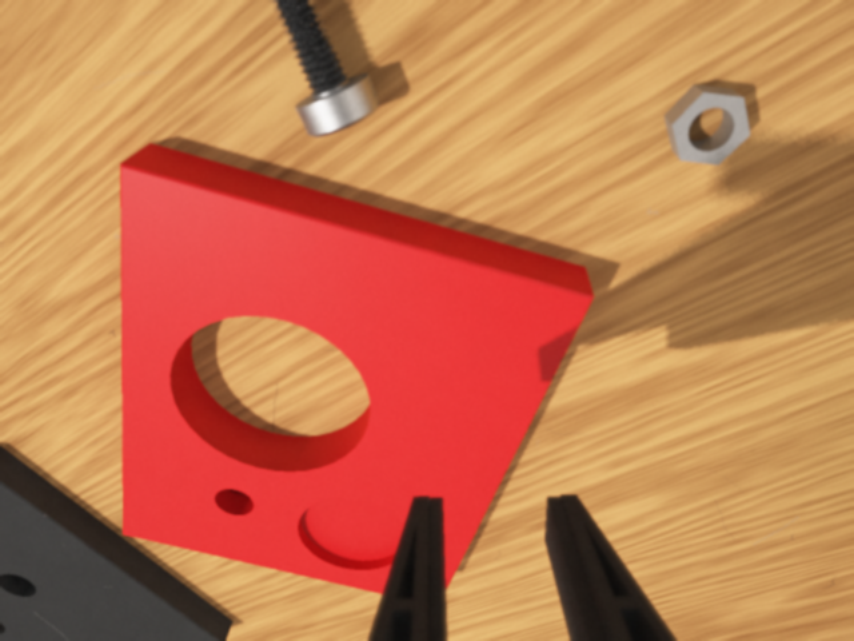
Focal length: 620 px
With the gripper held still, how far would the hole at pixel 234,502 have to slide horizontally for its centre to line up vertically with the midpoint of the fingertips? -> 8.6 cm
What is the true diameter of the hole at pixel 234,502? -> 1.1 cm
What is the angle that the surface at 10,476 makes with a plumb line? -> 0 deg
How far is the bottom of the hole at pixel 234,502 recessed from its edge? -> 0.7 cm
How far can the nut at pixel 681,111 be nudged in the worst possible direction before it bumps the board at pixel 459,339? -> 3.1 cm
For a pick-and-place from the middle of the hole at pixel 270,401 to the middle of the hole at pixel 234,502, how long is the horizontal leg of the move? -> 4.2 cm
